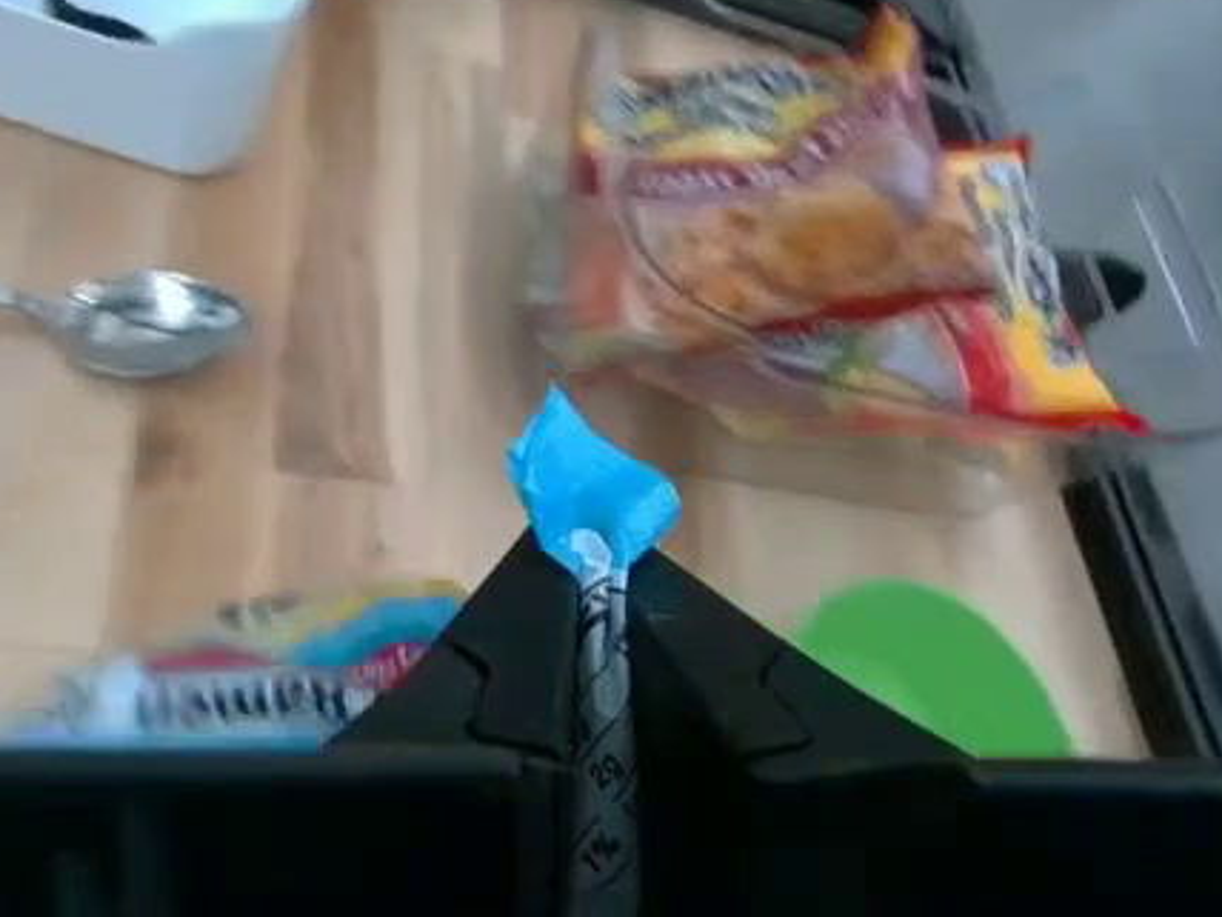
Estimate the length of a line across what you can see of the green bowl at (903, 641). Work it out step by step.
True size ≈ 9.2 cm
Opposite edges: (831, 598), (1068, 740)
Size in the image = sqrt((1068 - 831)^2 + (740 - 598)^2) = 276 px
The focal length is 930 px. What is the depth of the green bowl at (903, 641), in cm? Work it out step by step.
Depth = focal length * true size / size in the image = 930 * 9.2 / 276 = 31.0 cm
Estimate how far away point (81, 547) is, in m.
0.269
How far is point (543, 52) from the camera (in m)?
0.449
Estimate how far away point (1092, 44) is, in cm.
278.9
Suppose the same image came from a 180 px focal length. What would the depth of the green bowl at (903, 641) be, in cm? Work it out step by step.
Depth = focal length * true size / size in the image = 180 * 9.2 / 276 = 6.0 cm
